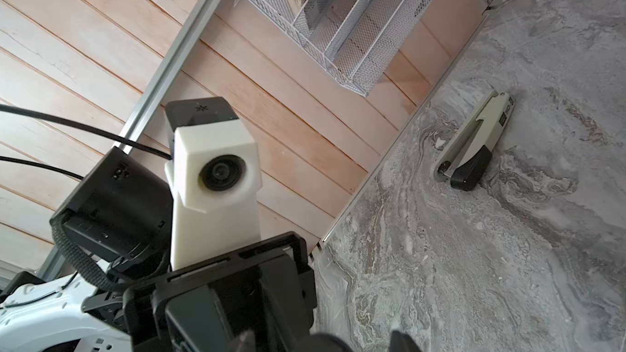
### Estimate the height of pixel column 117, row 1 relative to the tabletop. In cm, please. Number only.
53.5

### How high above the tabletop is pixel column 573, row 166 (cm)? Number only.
0.0

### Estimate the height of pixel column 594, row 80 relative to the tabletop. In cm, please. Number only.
0.0

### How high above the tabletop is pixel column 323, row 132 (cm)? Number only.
11.9

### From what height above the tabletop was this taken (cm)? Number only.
35.4

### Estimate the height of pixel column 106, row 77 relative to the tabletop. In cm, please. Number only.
49.9

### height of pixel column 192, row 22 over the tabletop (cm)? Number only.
42.6

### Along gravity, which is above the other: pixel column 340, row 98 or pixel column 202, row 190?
pixel column 202, row 190

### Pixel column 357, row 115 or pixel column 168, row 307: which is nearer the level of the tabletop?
pixel column 357, row 115

